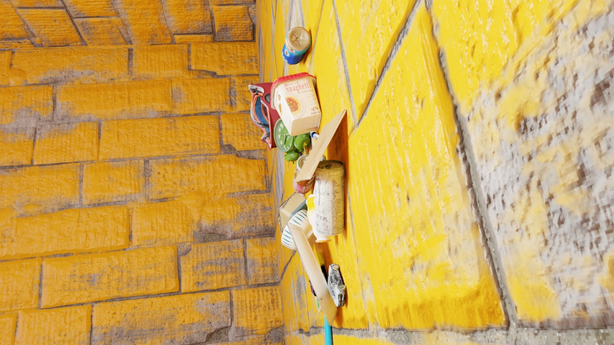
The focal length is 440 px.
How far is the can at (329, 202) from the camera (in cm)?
88.2
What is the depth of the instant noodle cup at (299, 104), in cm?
109.5
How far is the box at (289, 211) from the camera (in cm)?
128.3
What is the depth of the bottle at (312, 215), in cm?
98.3
